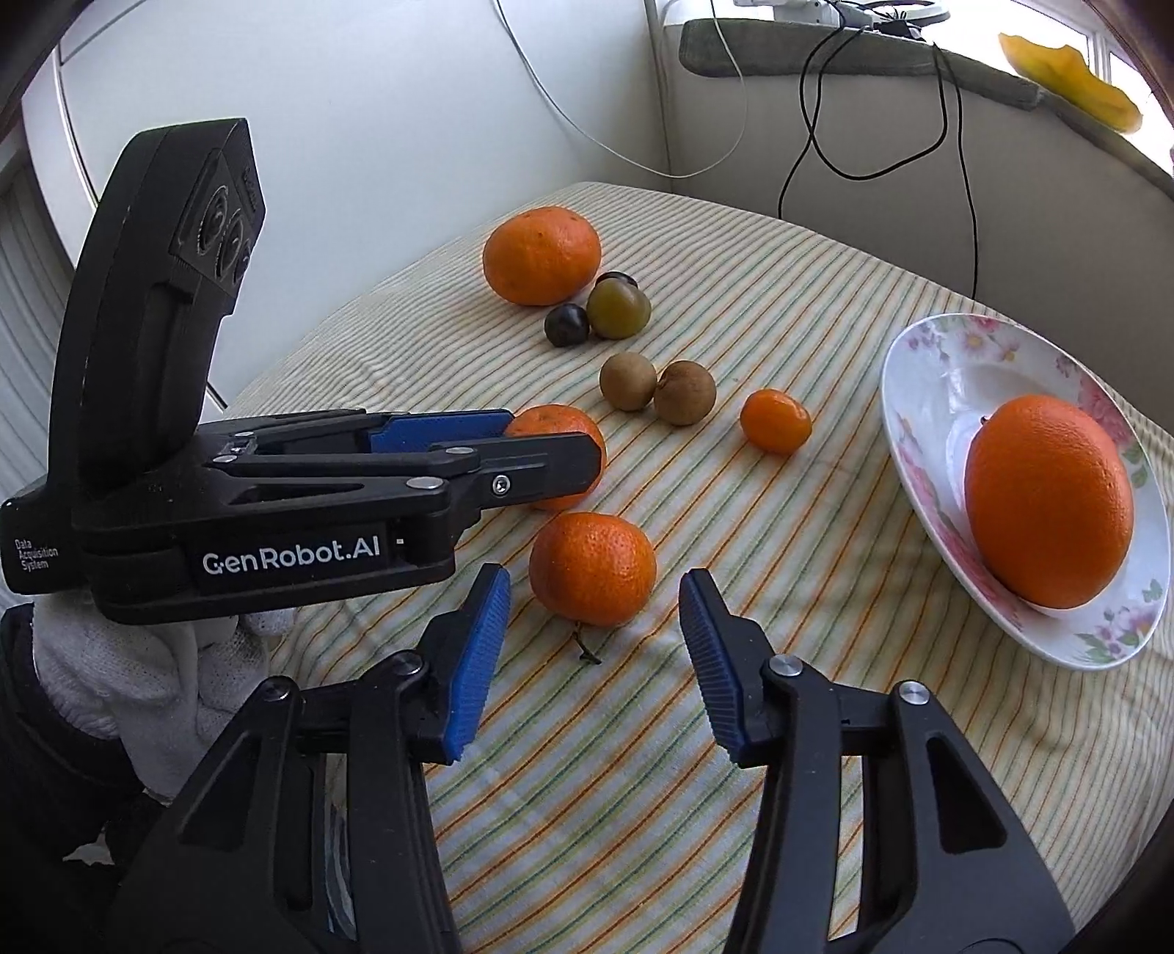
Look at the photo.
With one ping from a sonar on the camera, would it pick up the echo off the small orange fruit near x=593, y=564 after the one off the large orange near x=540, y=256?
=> no
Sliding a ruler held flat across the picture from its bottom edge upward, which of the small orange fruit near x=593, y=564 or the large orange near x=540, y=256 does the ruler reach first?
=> the small orange fruit
